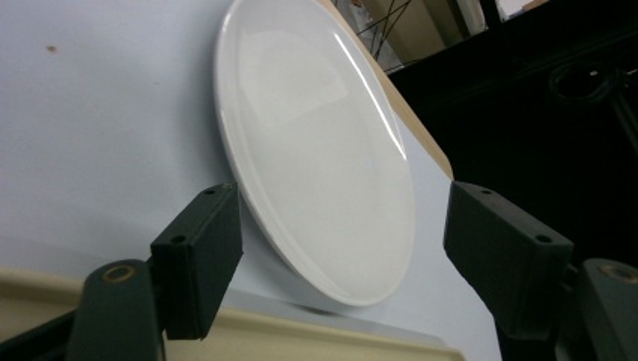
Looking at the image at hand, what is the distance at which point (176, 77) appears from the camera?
0.447ft

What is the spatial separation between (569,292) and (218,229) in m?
0.076

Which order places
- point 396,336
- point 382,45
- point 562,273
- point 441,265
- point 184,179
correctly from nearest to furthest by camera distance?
point 562,273 → point 184,179 → point 396,336 → point 441,265 → point 382,45

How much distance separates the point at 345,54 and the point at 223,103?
0.518ft

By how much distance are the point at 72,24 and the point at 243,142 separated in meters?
0.068

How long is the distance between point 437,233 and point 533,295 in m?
0.317

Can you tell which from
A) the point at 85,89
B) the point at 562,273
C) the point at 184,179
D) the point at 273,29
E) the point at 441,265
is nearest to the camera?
the point at 562,273

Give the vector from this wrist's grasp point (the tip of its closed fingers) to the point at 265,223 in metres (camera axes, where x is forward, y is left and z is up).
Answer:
(0.024, 0.032, -0.011)

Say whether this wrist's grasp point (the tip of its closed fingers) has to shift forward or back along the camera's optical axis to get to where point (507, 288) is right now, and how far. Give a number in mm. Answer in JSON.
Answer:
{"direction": "back", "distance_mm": 39}

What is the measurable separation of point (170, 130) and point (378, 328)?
177 mm

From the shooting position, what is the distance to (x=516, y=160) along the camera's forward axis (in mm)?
1111

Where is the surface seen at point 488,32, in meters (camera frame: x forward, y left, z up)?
(1.067, -0.565, 0.488)

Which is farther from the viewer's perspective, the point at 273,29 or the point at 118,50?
the point at 273,29

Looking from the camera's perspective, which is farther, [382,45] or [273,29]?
[382,45]

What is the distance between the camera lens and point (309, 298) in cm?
16.8

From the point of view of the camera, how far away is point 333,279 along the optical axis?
174 mm

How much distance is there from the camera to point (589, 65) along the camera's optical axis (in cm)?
100.2

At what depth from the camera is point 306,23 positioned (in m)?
0.225

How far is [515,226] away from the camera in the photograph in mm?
72

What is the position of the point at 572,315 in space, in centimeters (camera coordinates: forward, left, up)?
(6.4, -5.1, -2.7)

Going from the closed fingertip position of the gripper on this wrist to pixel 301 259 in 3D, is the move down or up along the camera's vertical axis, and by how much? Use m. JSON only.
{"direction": "down", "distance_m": 0.031}

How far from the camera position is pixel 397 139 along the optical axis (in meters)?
0.290

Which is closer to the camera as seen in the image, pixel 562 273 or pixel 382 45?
pixel 562 273

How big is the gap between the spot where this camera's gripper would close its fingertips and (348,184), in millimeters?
117

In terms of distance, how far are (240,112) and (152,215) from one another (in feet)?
0.207

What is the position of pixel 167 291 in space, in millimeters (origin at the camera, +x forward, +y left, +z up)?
(65, 30, -22)

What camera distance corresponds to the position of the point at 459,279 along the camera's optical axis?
39.2 centimetres
